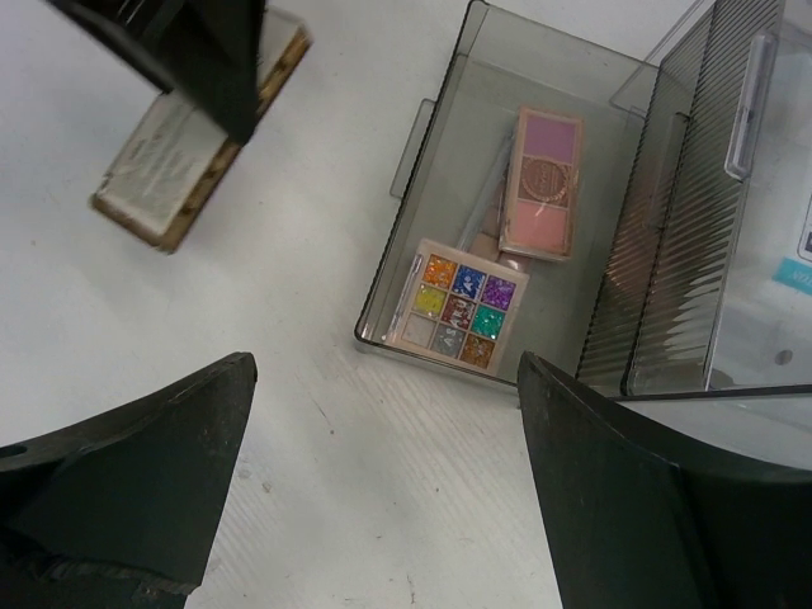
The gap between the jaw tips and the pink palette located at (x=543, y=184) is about 22.4 centimetres.
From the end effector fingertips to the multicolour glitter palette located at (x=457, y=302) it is 16.0 centimetres.
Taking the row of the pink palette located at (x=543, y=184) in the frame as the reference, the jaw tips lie below it.
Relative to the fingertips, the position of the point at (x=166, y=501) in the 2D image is lower.
